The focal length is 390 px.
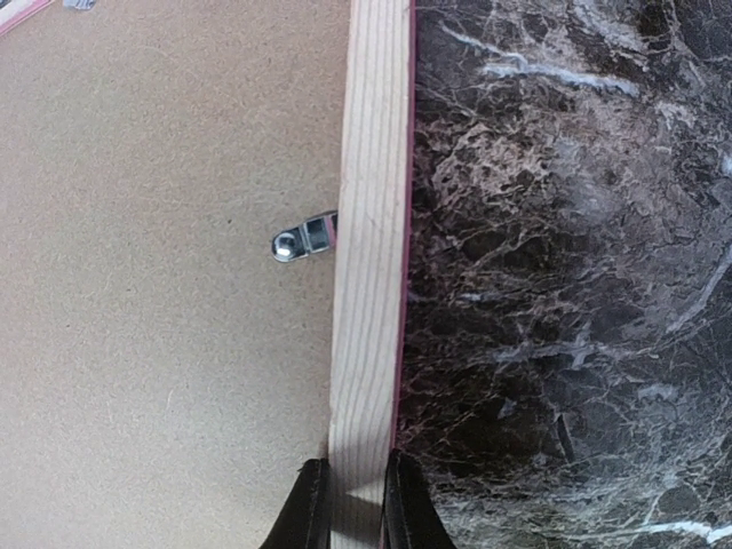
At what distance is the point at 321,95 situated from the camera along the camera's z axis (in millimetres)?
95

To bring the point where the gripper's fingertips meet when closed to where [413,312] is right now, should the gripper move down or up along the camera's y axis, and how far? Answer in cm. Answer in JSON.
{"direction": "up", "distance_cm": 4.2}

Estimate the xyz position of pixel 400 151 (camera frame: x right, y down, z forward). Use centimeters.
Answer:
(1.0, -2.7, 8.4)

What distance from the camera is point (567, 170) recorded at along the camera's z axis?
91 mm

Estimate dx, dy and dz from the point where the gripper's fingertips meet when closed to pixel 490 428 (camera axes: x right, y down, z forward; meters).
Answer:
(0.037, -0.010, 0.005)

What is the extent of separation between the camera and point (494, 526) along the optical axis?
9.9cm

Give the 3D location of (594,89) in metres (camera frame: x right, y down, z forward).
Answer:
(0.066, -0.052, 0.087)

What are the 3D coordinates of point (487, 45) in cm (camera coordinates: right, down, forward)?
(3.7, -6.4, 9.3)

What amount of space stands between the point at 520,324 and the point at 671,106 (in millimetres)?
81

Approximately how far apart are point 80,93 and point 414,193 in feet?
0.40

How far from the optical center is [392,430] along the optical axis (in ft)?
0.28

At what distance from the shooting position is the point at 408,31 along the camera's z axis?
8.2 cm

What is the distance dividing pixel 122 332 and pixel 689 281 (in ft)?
0.56

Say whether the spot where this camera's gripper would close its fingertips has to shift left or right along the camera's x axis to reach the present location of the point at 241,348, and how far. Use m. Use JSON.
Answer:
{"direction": "left", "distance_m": 0.031}

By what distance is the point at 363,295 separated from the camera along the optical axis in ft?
0.28

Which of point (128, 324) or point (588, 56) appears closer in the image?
point (588, 56)

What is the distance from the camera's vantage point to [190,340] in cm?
10.4

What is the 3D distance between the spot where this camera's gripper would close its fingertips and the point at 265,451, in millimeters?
28

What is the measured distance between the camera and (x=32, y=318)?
0.376 ft

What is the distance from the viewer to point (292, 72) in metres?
0.10

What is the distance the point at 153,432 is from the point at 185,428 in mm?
14

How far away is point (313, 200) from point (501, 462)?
8.9 cm

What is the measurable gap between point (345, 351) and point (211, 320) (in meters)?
0.04
